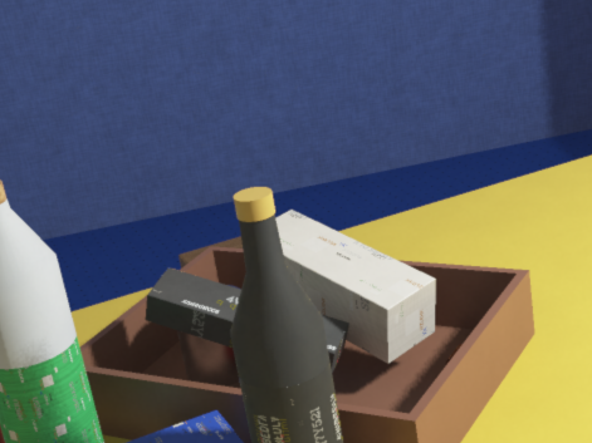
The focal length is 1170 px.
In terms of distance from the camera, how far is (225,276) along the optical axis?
4.648 feet

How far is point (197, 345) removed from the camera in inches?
48.29

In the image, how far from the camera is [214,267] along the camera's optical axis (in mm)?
1415

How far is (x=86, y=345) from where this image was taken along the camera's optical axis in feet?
4.001

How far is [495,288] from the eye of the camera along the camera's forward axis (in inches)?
48.85

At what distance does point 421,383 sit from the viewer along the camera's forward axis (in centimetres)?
118.6

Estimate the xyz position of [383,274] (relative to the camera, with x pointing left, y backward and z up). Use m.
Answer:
(-0.088, -1.175, -0.053)

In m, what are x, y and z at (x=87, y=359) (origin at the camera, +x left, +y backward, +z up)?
(0.218, -1.215, -0.145)

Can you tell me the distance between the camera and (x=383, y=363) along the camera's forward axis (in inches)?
48.65

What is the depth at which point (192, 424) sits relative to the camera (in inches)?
41.64

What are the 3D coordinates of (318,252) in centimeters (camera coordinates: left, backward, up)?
(-2.3, -121.5, -3.3)

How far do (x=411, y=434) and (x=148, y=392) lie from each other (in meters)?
0.278

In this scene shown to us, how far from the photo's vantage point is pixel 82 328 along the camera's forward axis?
1439mm
